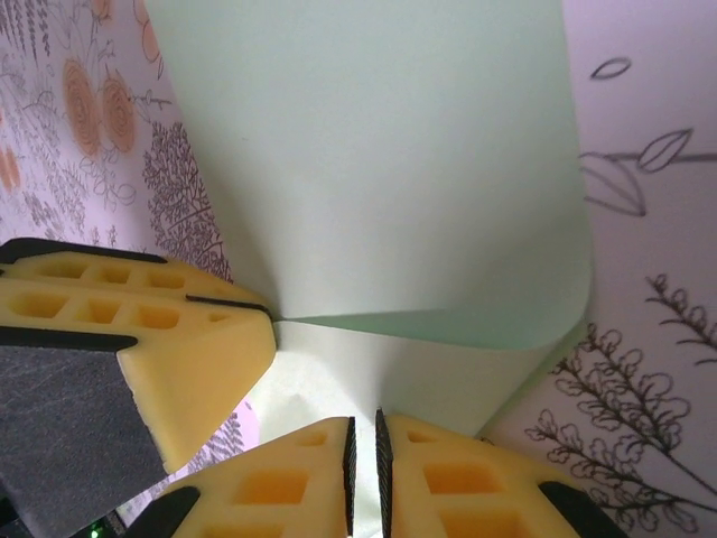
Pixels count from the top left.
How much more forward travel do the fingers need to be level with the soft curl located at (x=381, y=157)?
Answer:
1.5 cm
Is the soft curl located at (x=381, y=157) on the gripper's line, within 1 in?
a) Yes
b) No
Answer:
b
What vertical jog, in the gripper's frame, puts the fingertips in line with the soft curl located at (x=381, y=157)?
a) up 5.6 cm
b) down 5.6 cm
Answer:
a
